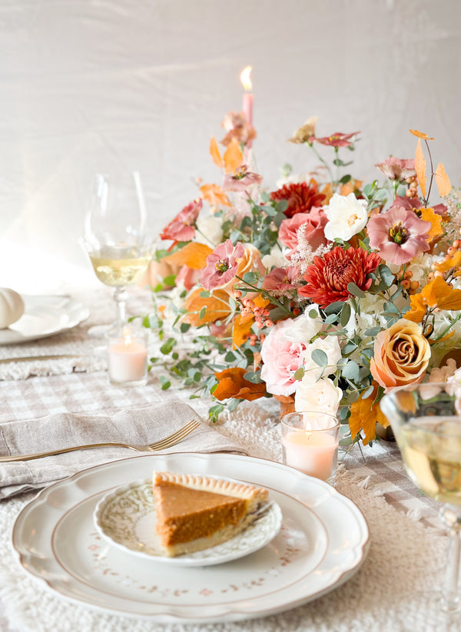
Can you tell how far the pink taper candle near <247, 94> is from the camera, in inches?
53.2 inches

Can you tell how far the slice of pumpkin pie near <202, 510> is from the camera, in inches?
29.0 inches

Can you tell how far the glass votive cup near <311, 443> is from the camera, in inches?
34.8 inches

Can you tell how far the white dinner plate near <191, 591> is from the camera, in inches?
27.7 inches

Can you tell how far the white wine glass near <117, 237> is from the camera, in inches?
55.6 inches

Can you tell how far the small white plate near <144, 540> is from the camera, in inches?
29.4 inches

